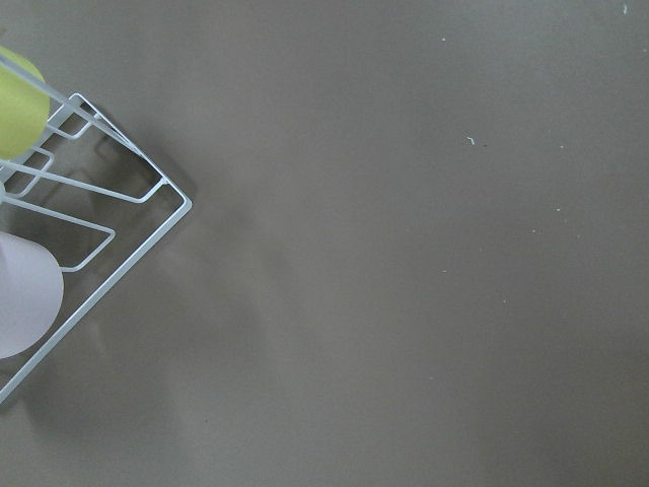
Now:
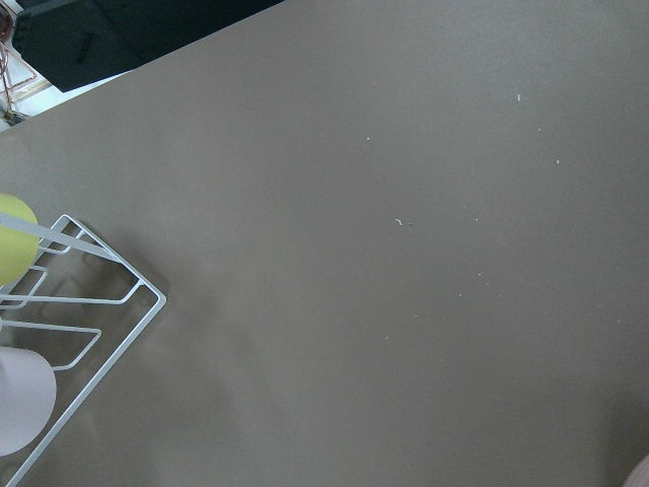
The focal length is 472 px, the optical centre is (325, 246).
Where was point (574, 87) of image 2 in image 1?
out of view
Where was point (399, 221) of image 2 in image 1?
[471, 140]
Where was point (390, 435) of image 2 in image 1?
[438, 379]
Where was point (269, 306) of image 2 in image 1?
[311, 224]
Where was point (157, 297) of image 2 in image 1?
[182, 201]
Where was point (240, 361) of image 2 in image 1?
[273, 282]
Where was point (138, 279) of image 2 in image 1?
[161, 177]
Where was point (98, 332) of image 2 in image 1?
[112, 233]
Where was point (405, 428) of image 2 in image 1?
[454, 373]
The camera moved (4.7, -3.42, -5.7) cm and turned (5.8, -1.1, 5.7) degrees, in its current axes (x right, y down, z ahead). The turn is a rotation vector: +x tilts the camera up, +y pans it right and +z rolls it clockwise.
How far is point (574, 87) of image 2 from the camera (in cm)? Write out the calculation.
Same point in image 1: out of view, so can't triangulate
Depth ≈ 44.3 cm
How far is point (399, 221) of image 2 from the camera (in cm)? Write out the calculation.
Same point in image 1: (471, 140)
Lens distortion: small
Corrected for the turn = (471, 140) rotated by (-5.8, 1.1, -5.7) degrees = (469, 175)
Shift in x = 469 - 399 = 70 px
Pixels from centre = 469 - 325 = 144 px
Depth = (focal length × move right - pixels from centre × move ahead) / shift = (472 × 4.7 - 144 × (-5.7)) / 70 = (2218.4 - (-820.8)) / 70 = 3039.2 / 70 = 43.4 cm
